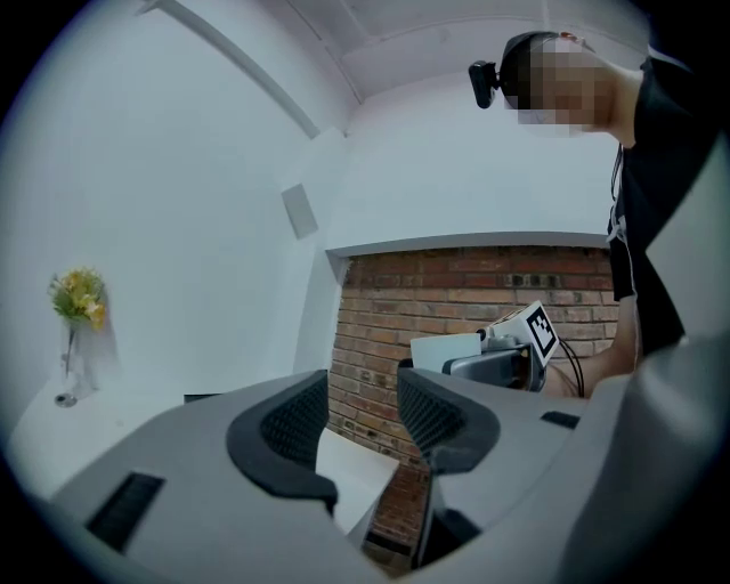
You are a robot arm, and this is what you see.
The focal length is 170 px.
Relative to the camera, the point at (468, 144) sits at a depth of 21in.
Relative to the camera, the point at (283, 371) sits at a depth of 24in.
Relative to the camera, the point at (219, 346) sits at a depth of 19in.
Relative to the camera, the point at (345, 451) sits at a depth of 14in.
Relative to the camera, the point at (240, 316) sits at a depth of 22in.
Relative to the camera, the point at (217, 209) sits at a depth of 18in.
